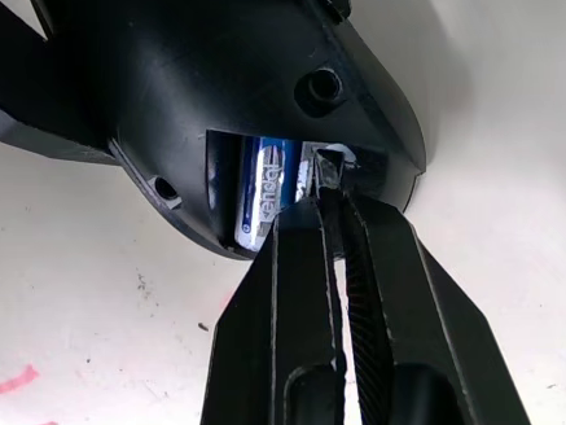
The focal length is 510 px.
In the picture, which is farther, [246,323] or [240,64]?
[240,64]

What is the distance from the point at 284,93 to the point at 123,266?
8.3 cm

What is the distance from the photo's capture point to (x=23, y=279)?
6.20 inches

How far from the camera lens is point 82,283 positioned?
15.4 cm

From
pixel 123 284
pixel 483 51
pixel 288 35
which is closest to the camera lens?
pixel 288 35

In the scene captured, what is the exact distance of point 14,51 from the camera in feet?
0.30

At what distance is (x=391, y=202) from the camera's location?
10.9cm

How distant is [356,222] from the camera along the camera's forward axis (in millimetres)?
91

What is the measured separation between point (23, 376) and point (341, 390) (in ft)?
0.49

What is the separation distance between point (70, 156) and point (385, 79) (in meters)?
0.07

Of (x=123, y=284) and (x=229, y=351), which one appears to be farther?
(x=123, y=284)

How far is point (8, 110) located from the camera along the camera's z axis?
89mm

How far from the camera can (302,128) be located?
94mm

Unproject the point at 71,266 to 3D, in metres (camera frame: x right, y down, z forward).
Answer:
(-0.063, 0.016, 0.152)

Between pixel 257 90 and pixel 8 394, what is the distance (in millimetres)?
154

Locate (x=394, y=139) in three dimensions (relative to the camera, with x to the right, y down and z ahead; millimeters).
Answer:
(21, -14, 96)

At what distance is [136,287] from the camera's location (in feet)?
0.49

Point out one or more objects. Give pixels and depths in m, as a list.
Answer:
- battery (264,191): 0.107 m
- receiver (323,171): 0.102 m
